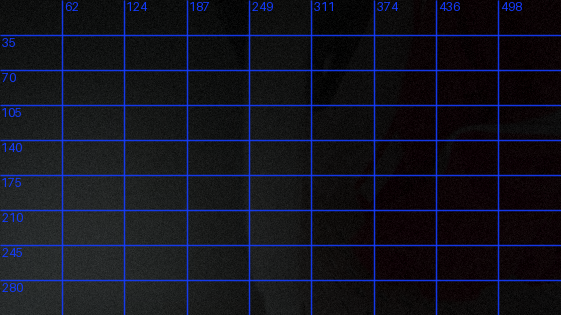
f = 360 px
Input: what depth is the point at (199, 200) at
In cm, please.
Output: Approx. 25.2cm
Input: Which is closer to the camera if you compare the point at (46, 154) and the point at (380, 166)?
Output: The point at (380, 166)
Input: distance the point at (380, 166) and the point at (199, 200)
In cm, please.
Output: Approx. 13.4cm
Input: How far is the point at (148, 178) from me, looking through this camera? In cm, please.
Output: Approx. 24.6cm
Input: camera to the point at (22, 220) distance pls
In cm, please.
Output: Approx. 24.5cm
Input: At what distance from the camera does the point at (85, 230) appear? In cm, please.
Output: Approx. 24.9cm
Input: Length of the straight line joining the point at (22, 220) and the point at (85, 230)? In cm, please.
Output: Approx. 4.0cm
